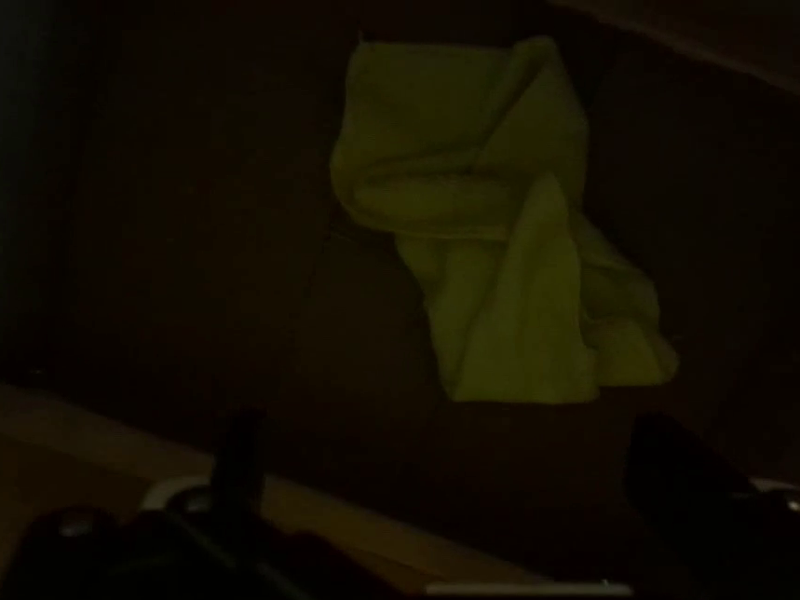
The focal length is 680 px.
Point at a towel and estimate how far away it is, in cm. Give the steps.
Location: (516, 256)
Edge pixels: (414, 44), (561, 404)
Span in the image = √((561 - 414)² + (404 - 44)²) = 389 px
Actual span ≈ 22.0 cm
Depth = focal length · actual span / span in the image = 680 · 22.0 / 389 = 38.5 cm
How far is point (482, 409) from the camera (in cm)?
45.9
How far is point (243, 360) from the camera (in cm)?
47.4
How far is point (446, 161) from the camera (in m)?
0.378
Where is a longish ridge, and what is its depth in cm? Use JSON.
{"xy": [437, 197], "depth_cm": 37.8}
